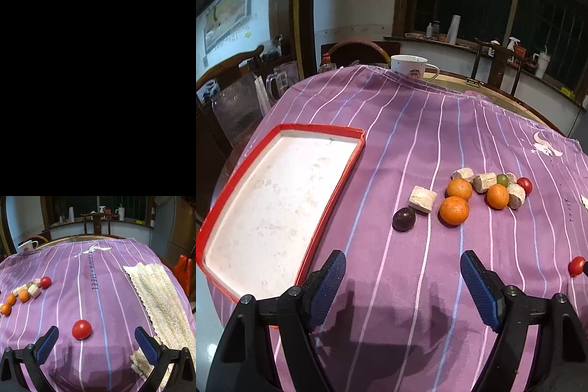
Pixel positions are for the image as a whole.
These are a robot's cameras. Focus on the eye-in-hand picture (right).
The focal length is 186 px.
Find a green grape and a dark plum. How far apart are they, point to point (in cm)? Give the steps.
Green grape: at (502, 180), depth: about 25.6 cm
Dark plum: at (403, 219), depth: about 20.8 cm
Gap in the image plane: about 16.2 cm
Depth gap = 25.6 - 20.8 = 4.8 cm
Total distance = sqrt(gap in the image plane^2 + depth gap^2) = sqrt(16.2^2 + 4.8^2) = 16.9 cm
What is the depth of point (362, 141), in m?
0.262
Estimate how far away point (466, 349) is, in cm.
14.1
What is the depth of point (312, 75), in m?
1.279
